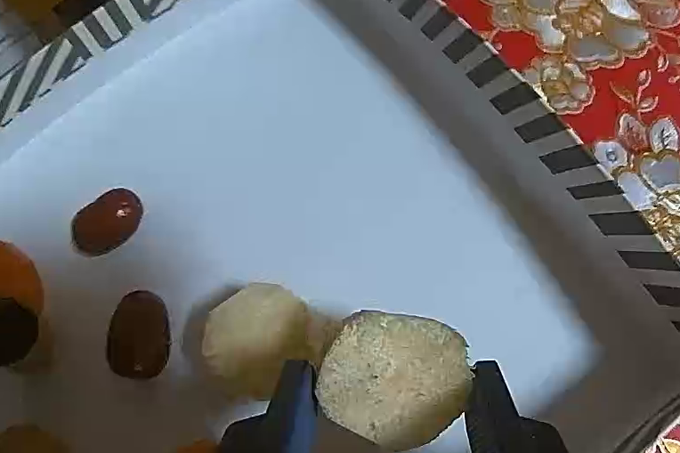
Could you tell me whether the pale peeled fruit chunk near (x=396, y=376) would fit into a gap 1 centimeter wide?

no

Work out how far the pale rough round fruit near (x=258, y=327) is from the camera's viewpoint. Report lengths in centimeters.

about 14.2 centimeters

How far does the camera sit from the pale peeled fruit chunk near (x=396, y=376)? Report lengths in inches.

about 4.4 inches

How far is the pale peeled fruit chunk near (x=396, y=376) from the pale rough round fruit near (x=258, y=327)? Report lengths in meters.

about 0.047 meters

